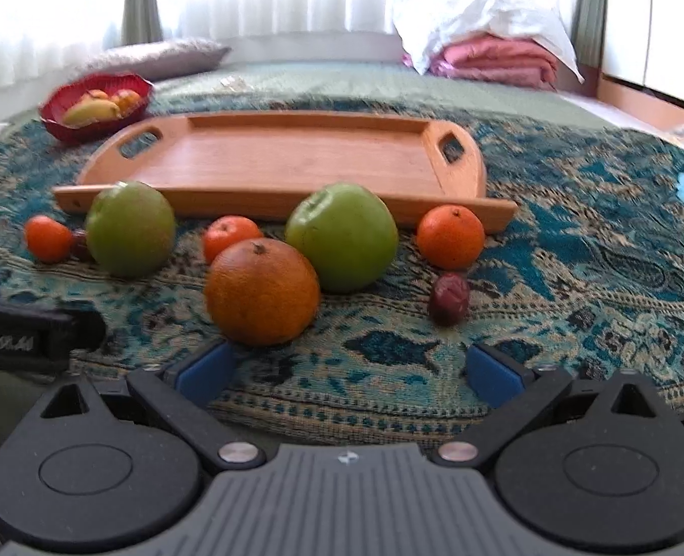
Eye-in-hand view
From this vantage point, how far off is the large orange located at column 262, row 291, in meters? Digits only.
0.153

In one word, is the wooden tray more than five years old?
Unknown

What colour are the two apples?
Green

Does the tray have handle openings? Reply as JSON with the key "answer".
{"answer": "yes"}

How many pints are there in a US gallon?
There are eight pints in a US gallon.

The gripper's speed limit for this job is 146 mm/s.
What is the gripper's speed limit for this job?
146 mm/s

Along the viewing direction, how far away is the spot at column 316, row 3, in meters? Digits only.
1.418

